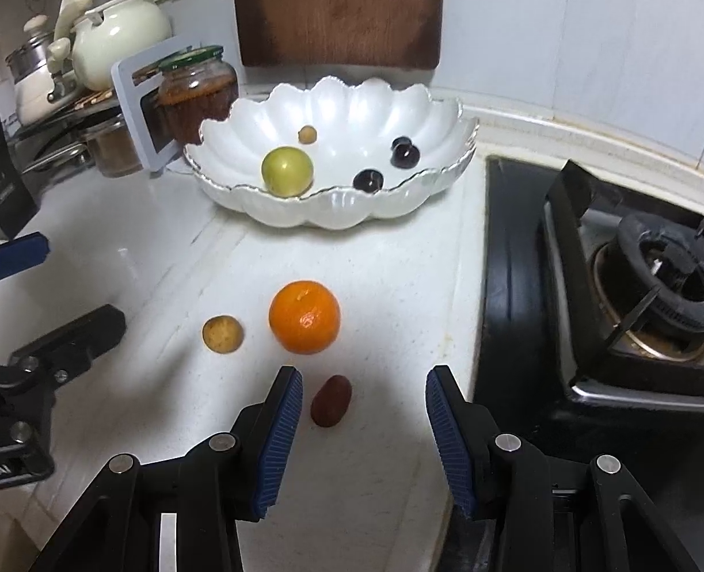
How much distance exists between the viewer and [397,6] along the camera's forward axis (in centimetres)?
30.6

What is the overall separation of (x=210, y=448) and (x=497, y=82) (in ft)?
1.53

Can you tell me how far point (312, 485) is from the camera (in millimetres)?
168

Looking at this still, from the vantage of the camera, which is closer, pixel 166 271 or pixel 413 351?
pixel 413 351

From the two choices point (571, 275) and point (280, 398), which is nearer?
point (280, 398)

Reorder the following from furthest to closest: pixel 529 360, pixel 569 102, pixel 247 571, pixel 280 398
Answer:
pixel 569 102 > pixel 529 360 > pixel 247 571 > pixel 280 398

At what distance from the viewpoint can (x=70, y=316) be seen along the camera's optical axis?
0.26 metres

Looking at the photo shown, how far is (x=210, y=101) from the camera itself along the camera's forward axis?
1.147ft

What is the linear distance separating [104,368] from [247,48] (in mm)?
428

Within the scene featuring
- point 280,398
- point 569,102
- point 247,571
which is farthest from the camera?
point 569,102

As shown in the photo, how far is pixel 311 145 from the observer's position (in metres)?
0.41

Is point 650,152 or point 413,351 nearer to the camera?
point 413,351

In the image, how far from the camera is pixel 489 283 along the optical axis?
0.828ft

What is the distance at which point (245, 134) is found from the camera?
14.93 inches

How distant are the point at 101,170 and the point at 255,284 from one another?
407 mm

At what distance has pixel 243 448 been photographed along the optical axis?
78 mm

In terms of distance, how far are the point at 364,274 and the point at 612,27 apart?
0.42 metres

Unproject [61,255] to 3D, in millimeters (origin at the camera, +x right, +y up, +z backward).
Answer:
(-355, 35, -324)

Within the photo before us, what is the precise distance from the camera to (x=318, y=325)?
20.7 cm

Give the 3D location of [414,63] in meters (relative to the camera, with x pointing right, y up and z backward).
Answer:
(0.071, 0.261, -0.352)

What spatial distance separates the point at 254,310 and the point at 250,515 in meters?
0.20

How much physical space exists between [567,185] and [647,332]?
0.14m

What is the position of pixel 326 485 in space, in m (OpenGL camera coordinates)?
(-0.014, -0.107, -0.168)
